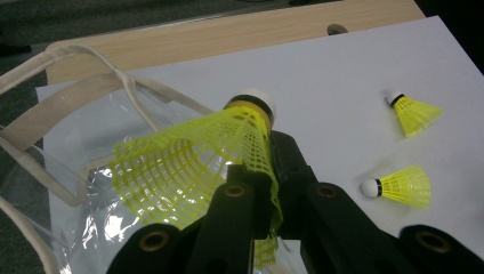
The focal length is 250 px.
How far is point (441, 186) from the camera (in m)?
0.41
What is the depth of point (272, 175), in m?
0.09
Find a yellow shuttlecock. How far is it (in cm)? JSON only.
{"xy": [404, 186], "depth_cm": 34.9}
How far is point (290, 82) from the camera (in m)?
0.43
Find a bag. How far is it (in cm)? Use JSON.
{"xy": [114, 106], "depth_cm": 37.1}
